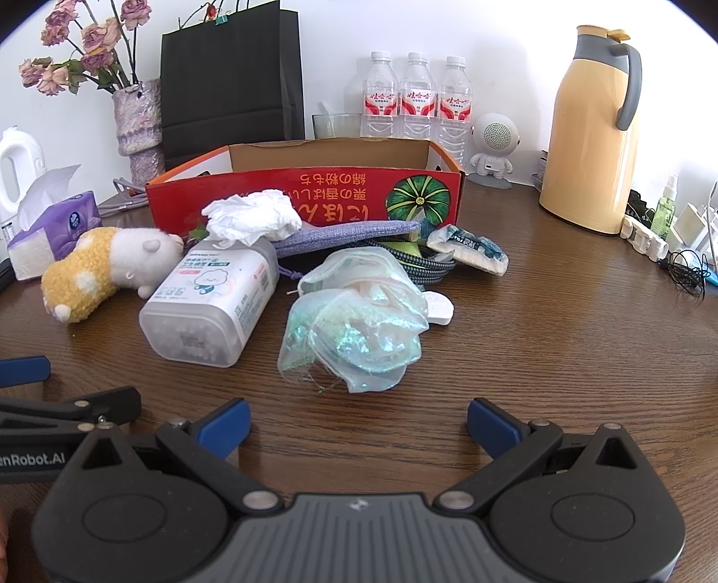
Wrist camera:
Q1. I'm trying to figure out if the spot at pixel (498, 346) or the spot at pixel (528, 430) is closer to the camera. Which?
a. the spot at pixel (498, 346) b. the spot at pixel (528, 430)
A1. b.

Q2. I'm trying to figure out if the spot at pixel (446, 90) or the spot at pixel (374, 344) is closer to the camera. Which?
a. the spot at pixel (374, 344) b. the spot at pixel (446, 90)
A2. a.

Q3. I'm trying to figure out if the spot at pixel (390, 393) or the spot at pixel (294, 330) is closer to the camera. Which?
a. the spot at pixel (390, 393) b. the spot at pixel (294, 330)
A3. b.

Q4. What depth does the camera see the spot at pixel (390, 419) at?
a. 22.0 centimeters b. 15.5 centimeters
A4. b.

